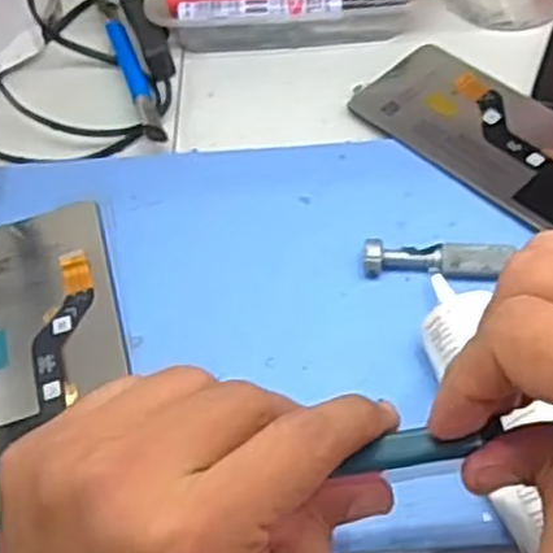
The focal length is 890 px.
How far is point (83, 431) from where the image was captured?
0.823 feet

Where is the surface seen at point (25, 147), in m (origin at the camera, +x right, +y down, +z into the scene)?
(-0.144, -0.074, 0.520)

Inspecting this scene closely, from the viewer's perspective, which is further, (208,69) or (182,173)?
(208,69)

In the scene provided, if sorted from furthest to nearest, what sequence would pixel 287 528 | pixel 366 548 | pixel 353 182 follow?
pixel 353 182 > pixel 366 548 > pixel 287 528

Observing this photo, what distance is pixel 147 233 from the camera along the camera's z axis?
1.538ft

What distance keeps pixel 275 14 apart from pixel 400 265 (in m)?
0.180

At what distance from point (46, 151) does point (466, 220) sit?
0.791 feet

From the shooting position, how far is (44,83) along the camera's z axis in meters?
0.550

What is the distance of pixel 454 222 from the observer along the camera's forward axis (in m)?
0.453

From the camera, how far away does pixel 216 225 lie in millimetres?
469

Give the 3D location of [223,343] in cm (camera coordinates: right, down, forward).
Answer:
(-2.5, 3.2, 43.3)

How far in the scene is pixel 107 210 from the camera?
47.7 centimetres

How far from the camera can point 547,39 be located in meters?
0.517

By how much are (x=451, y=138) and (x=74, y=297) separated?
0.705 feet

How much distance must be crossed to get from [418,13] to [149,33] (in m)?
0.163

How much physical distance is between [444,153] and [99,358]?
0.208 meters

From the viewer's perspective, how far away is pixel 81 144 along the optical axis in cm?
51.2

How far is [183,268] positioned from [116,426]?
212 millimetres

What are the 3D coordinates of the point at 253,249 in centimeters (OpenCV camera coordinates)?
(-1.2, -1.4, 45.9)

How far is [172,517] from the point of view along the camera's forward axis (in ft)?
0.735

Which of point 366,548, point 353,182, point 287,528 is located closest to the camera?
point 287,528

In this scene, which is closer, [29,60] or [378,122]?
[378,122]

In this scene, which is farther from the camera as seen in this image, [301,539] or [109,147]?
[109,147]
